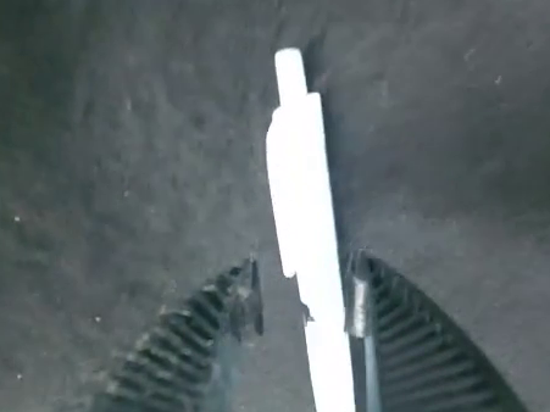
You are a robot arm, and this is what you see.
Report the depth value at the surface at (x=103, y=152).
About 14.2 centimeters.
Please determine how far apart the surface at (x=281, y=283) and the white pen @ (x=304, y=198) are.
About 3.6 centimeters.
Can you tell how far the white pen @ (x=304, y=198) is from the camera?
About 13.0 centimeters.
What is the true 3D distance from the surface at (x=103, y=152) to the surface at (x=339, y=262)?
About 6.7 centimeters.
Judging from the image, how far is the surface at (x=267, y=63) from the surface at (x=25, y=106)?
About 6.1 centimeters.
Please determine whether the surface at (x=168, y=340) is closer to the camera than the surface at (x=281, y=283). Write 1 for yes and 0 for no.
1
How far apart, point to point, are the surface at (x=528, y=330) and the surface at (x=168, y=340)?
About 10.5 centimeters.
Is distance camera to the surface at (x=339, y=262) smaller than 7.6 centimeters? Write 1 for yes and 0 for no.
0
